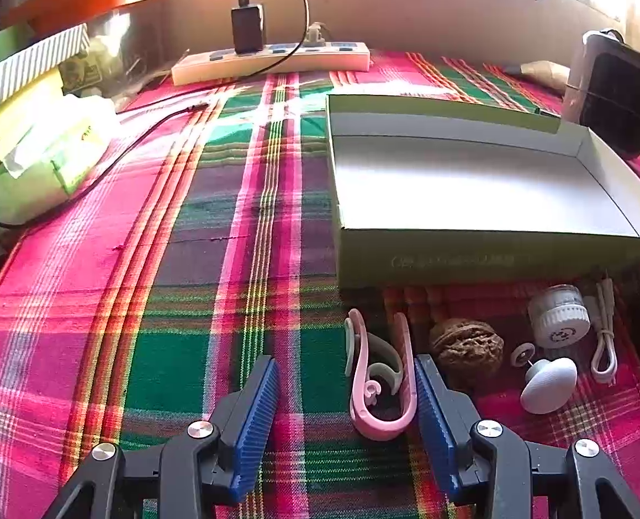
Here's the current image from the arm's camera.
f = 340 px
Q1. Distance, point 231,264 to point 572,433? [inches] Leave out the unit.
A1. 6.9

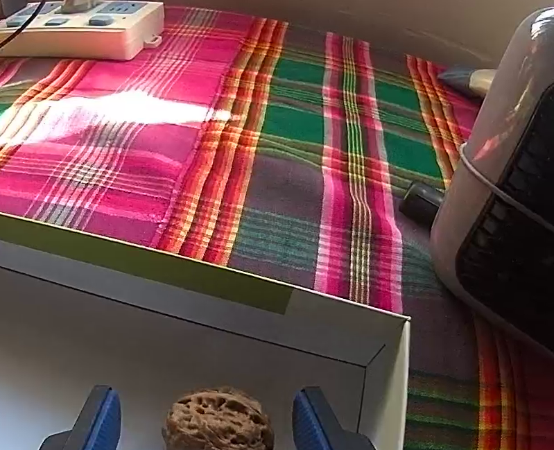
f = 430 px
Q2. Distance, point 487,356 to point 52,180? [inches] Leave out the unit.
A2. 8.5

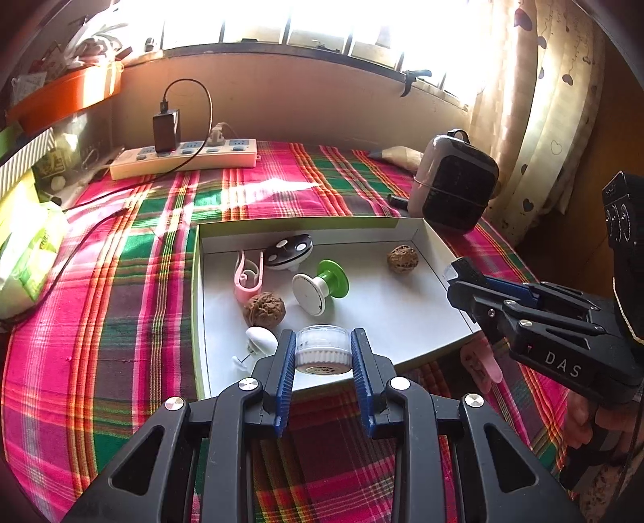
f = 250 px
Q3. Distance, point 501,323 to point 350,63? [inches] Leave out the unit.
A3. 22.6

